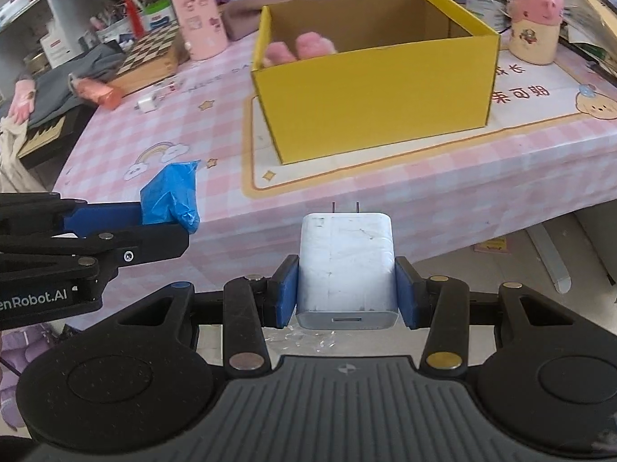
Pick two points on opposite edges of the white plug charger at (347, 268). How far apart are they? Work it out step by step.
True size ~ 4.9 cm
Opposite edges: (347, 212), (347, 330)
Size in the image = 330 - 212 = 118 px
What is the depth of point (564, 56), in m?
0.476
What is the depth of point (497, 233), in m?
0.442
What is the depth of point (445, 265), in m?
1.056
